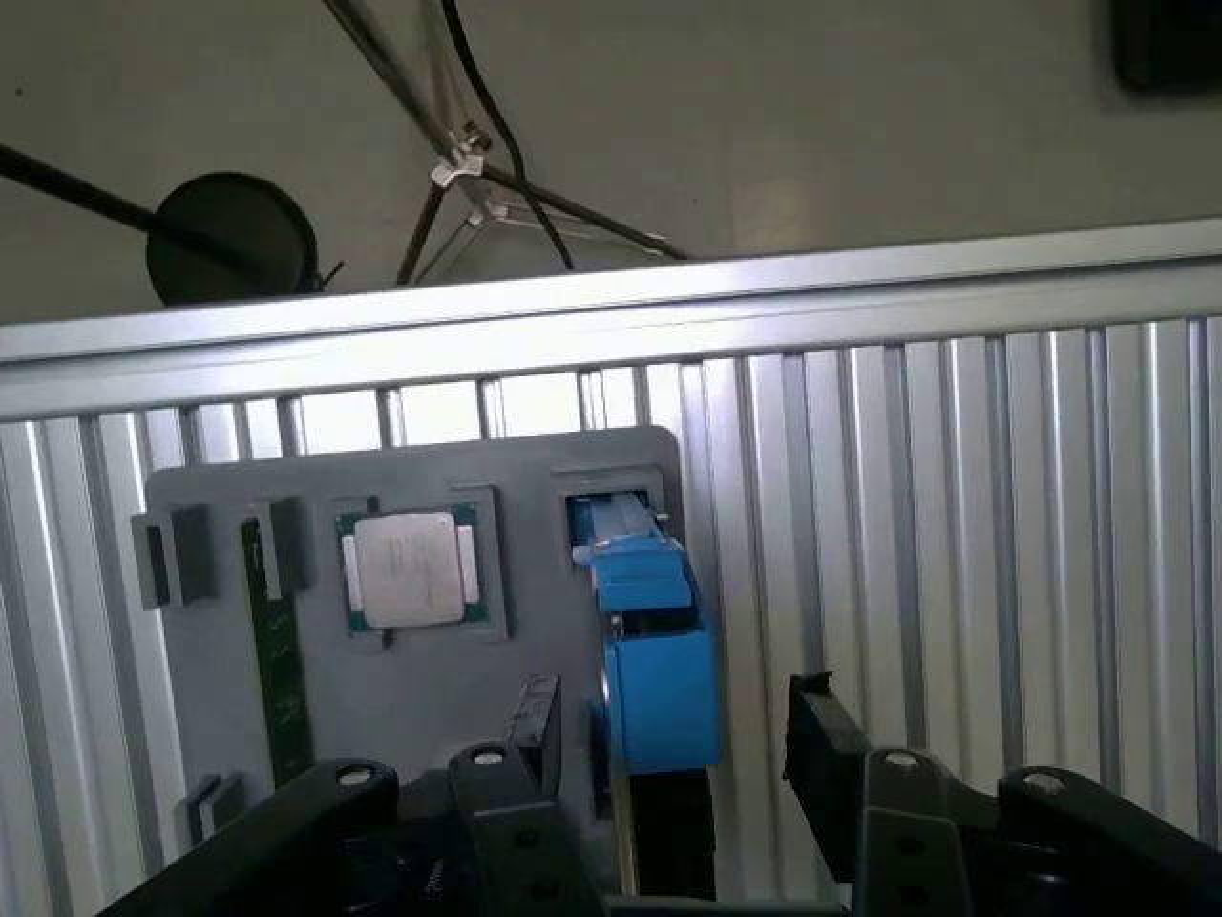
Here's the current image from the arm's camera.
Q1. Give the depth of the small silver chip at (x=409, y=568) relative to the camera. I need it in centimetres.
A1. 27.5

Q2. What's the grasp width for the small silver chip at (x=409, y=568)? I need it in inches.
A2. 1.6

